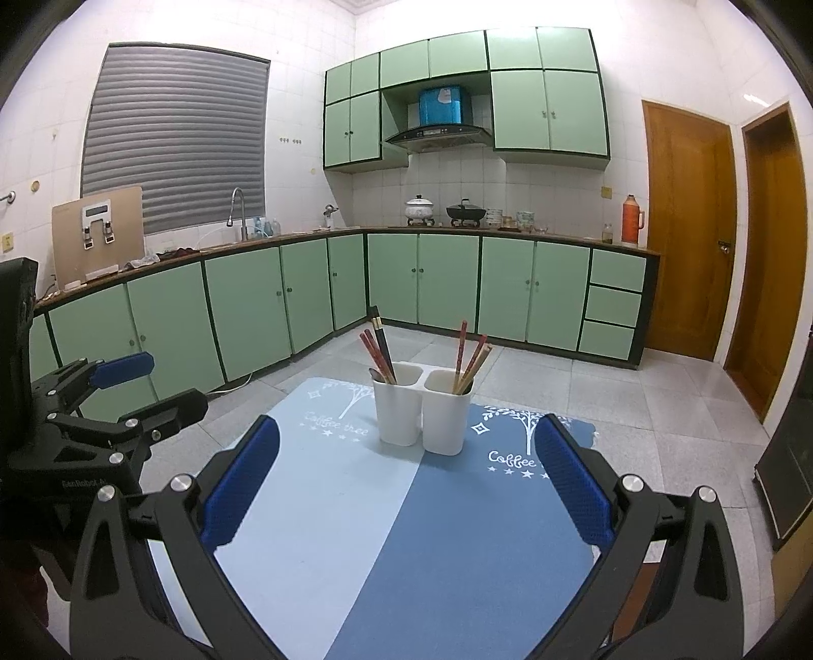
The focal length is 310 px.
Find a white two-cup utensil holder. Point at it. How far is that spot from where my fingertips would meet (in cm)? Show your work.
Where the fingertips would meet: at (409, 417), depth ~ 12.9 cm
White two-cup utensil holder: at (425, 388), depth ~ 44.0 cm
Forward = object depth - fingertip depth = 44.0 - 12.9 = 31.1 cm
Right of the fingertips ~ 2.4 cm
Down from the fingertips ~ 4.4 cm
Total distance = sqrt(forward**2 + right**2 + down**2) = sqrt(31.1**2 + 2.4**2 + 4.4**2) = 31.5 cm
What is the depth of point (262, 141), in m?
1.89
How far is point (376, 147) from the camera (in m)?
2.19
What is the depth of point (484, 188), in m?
2.31
